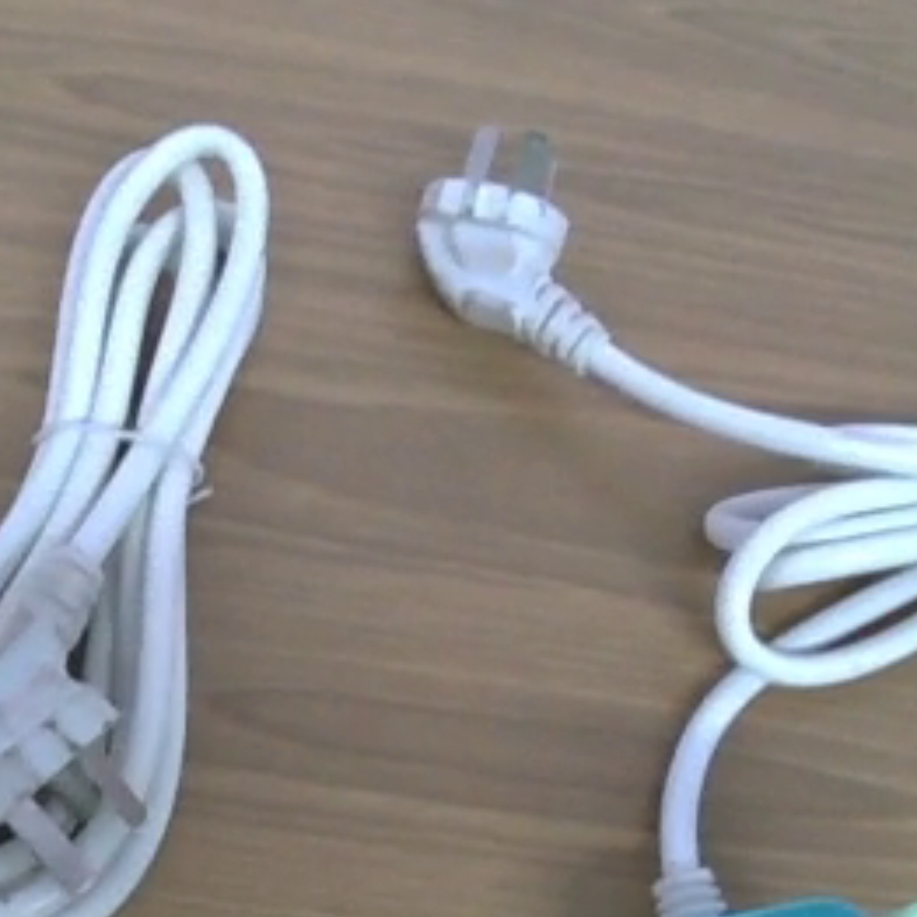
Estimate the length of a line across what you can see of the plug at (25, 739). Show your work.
Physical size ≈ 4.9 cm
Edges: (0, 599), (49, 871)
Size in the image = √((49 − 0)² + (871 − 599)²) = 276 px
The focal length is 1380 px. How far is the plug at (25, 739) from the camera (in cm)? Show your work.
Depth = focal length × physical size ÷ size in the image = 1380 × 4.9 ÷ 276 = 24.5 cm
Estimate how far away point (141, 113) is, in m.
0.343
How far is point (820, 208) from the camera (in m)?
0.366
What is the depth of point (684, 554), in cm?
31.0
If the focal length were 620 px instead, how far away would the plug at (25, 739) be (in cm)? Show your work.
Depth = focal length × physical size ÷ size in the image = 620 × 4.9 ÷ 276 = 11.0 cm
